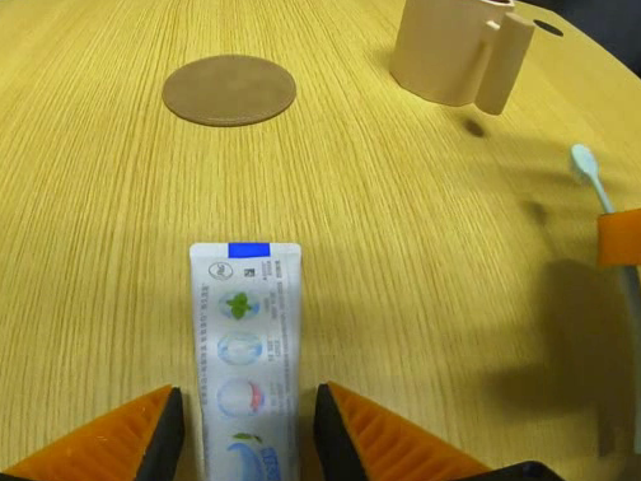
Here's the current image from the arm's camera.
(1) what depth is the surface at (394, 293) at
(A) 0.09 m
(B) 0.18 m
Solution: B
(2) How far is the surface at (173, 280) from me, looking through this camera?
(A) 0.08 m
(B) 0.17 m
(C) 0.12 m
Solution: B
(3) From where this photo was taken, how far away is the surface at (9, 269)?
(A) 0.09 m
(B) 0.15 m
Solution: B
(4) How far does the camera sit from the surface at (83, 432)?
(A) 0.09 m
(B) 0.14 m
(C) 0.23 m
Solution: A
